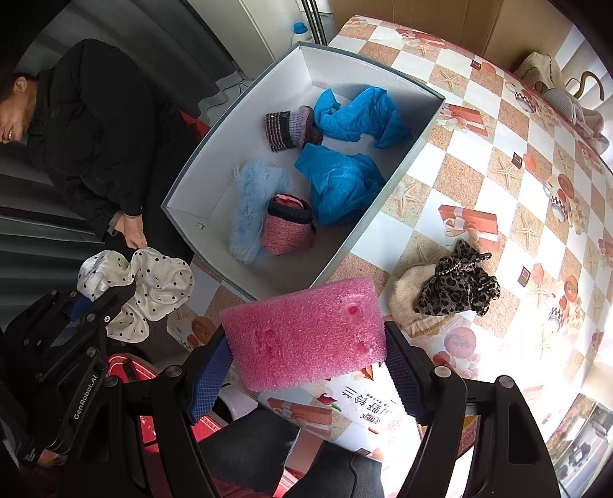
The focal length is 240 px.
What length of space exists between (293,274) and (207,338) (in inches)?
6.64

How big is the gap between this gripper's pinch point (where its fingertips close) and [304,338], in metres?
0.030

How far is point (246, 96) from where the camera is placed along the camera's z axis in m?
0.231

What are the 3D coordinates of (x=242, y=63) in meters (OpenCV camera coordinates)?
(-0.327, -0.984, 0.832)

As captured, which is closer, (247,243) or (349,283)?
(349,283)

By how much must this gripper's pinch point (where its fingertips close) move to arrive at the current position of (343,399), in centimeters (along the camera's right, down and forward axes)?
(3.5, 10.9, 8.9)

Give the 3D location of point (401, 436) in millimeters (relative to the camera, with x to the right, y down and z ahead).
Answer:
(134, 253, 253)

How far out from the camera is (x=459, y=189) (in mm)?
258

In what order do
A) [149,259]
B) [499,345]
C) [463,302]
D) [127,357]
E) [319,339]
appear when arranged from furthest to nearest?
[127,357], [499,345], [463,302], [149,259], [319,339]

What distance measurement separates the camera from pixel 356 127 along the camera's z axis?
27.1 cm

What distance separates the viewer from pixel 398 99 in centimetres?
22.7

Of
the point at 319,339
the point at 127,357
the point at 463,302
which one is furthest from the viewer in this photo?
the point at 127,357

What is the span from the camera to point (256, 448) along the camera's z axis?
0.292 m

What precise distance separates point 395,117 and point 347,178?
117 mm

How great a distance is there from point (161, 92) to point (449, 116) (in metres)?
1.078

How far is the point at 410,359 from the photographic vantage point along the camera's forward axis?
81mm

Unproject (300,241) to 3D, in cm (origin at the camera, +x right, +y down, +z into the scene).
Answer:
(-1.0, -2.3, 26.3)

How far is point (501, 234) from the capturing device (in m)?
0.241

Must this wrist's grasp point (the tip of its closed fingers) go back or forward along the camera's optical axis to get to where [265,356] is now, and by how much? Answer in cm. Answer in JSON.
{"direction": "back", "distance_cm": 3.0}

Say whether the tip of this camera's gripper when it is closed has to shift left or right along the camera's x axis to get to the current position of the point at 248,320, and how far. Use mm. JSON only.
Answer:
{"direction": "left", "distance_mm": 28}

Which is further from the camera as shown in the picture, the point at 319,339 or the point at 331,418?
the point at 331,418

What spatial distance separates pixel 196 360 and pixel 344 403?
0.196 metres

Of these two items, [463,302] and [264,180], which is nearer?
[463,302]

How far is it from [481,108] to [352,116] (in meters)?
0.232

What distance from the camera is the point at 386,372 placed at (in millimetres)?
212

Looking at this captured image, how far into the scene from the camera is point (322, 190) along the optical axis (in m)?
0.227
